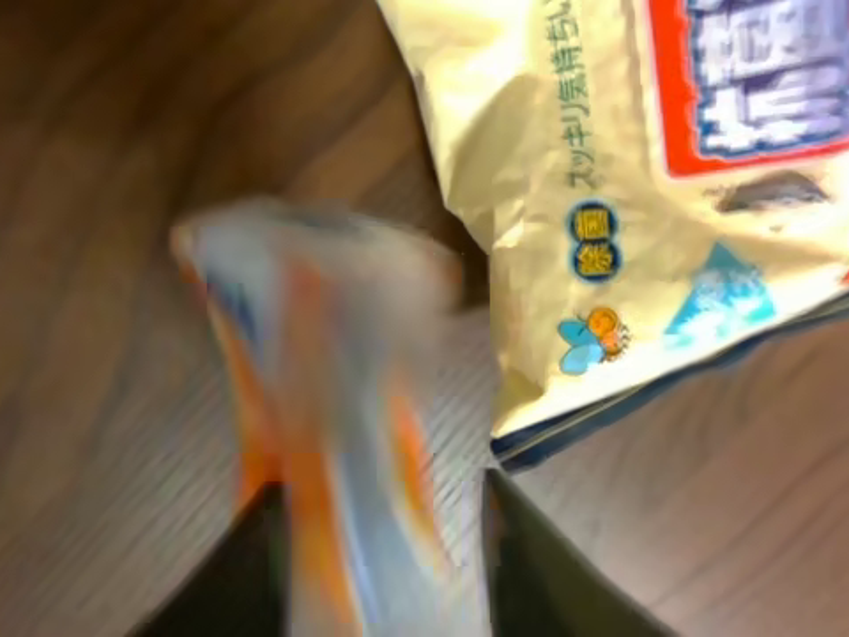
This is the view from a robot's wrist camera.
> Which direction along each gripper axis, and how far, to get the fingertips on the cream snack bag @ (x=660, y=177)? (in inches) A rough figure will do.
3 inches right, 2 inches up and 3 inches forward from the fingertips.
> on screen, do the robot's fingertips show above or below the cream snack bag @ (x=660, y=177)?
In the image, the robot's fingertips are below the cream snack bag @ (x=660, y=177).
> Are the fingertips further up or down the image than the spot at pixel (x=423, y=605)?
In the image, the fingertips appear further up.
